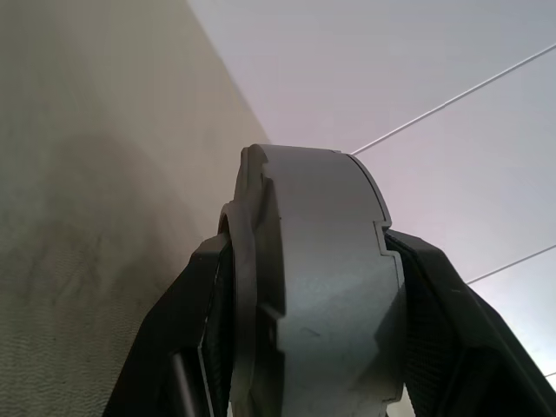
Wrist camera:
what is distance of the spot at pixel (107, 198) to the camera -> 0.135 metres
ok so the spot at pixel (120, 150) and the housing at (321, 287), which one is further away from the camera in this shot -> the spot at pixel (120, 150)
What distance separates the spot at pixel (352, 303) from the camera? -> 0.070 metres
Which is the closer of the two, the spot at pixel (336, 194) or the spot at pixel (519, 270)? -> the spot at pixel (336, 194)
Could you work out the distance between the spot at pixel (361, 278) and the spot at pixel (120, 150)? -> 0.135 metres
